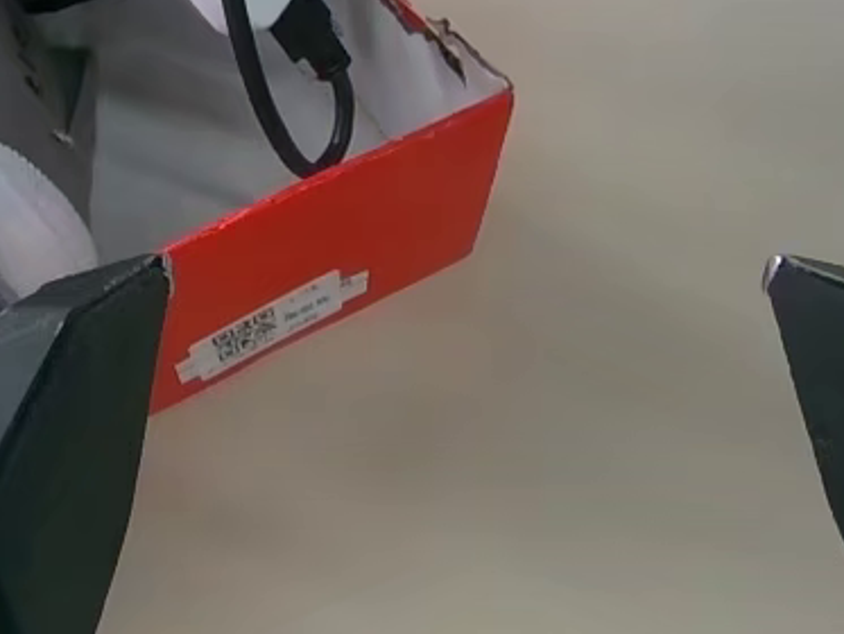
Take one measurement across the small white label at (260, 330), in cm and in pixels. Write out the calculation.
Real span ≈ 6.2 cm
Opposite edges: (177, 375), (367, 273)
Apparent span = √((367 - 177)² + (375 - 273)²) = 216 px
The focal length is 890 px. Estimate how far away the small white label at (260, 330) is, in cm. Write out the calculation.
Distance from the camera = focal length · real span / apparent span = 890 · 6.2 / 216 = 25.5 cm
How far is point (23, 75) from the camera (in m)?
0.283
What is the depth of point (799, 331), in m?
0.099
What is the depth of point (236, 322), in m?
0.247
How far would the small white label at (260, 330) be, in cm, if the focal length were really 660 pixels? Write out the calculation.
Distance from the camera = focal length · real span / apparent span = 660 · 6.2 / 216 = 18.9 cm
